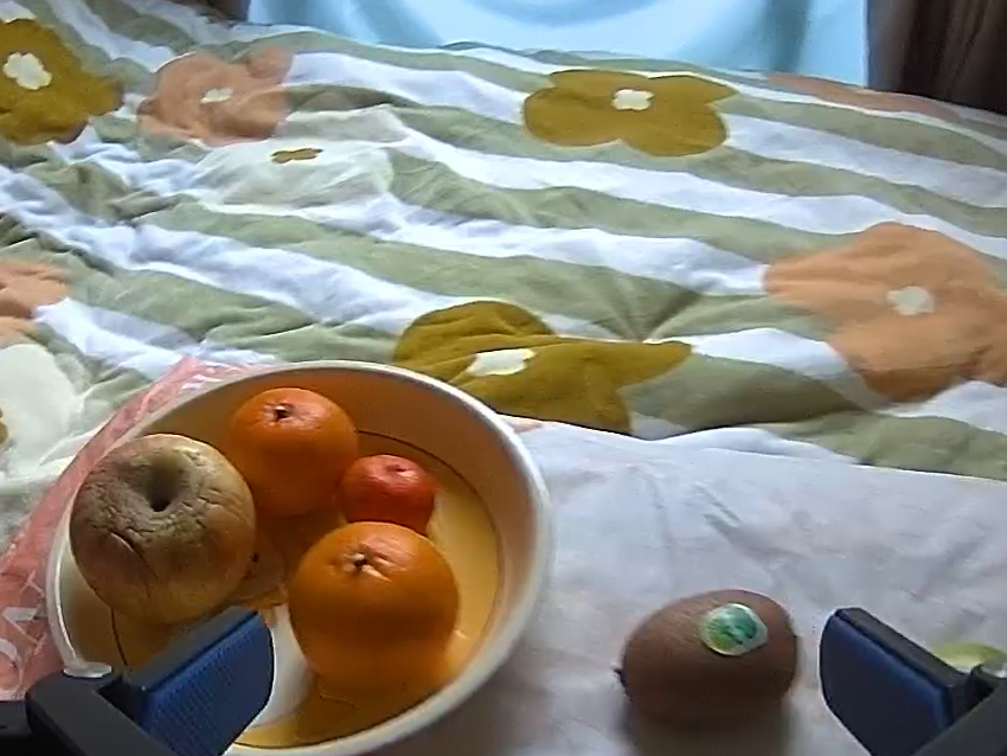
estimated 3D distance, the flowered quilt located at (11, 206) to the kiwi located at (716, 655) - 100 cm
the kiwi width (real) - 6 cm
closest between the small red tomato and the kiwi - the kiwi
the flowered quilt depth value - 92 cm
